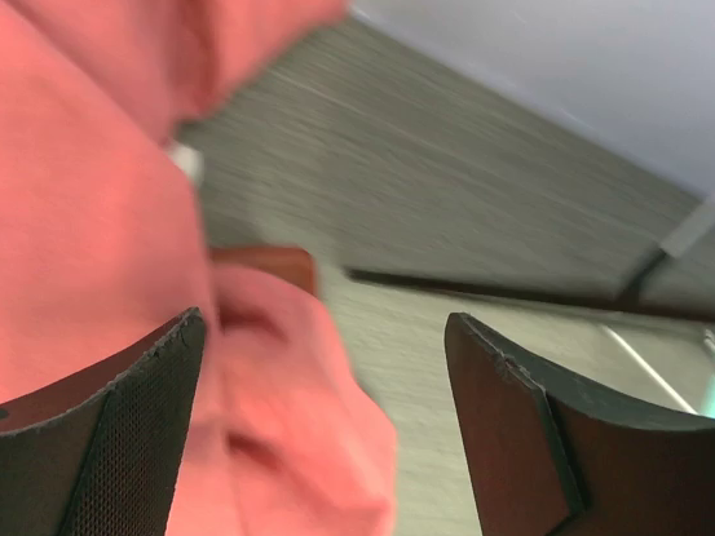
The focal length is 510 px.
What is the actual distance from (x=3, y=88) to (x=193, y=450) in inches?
4.28

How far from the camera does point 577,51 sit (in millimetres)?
232

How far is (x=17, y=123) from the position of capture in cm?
12.2

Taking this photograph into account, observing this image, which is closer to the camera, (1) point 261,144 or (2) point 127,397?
(2) point 127,397

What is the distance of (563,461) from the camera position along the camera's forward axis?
0.078m

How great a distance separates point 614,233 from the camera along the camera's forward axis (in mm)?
321

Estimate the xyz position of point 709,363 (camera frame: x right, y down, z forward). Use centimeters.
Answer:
(24.7, 6.7, 36.3)

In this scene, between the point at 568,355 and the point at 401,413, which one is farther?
the point at 568,355

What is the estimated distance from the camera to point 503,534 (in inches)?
4.12

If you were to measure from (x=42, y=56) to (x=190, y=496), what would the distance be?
4.97 inches

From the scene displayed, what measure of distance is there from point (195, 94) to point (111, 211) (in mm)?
92

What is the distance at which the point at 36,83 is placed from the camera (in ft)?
0.397

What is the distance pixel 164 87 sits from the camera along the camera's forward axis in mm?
159

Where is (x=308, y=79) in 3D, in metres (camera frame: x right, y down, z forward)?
(-0.024, -0.090, 0.240)

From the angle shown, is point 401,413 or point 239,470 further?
point 401,413

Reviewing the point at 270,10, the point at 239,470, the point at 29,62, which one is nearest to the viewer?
the point at 29,62

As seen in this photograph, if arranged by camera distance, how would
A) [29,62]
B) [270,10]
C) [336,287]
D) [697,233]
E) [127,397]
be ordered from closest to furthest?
1. [127,397]
2. [29,62]
3. [270,10]
4. [336,287]
5. [697,233]

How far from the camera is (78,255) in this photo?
0.131 meters

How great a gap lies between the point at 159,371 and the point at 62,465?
0.133ft

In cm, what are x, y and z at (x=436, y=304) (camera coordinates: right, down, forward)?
(4.2, 1.9, 27.6)

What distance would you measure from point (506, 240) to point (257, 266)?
16.5 centimetres

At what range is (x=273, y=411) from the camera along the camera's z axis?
169 mm

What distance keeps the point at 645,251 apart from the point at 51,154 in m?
0.336
